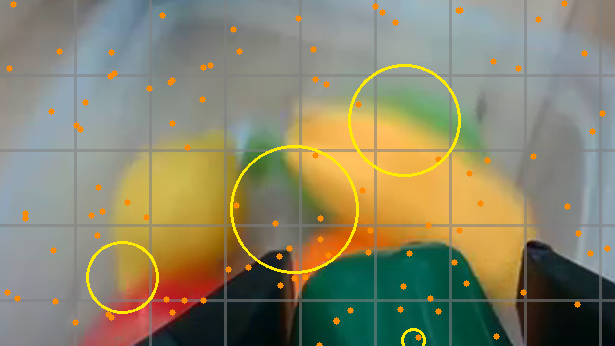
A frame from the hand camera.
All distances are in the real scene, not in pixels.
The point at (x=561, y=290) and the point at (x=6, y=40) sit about 26.7 centimeters from each other.
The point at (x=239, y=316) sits 7.9 centimeters from the camera.
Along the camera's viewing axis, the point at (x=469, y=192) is 16.9 centimeters out.
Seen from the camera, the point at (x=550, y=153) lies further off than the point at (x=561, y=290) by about 16.2 centimeters.
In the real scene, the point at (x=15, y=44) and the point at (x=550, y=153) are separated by 23.6 centimeters, point to point.
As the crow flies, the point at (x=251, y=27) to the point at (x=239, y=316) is 21.8 centimeters.
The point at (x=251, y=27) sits 27.9 centimeters from the camera.
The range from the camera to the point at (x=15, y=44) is 27.6 centimeters.
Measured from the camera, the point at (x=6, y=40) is 27.7 centimeters away.
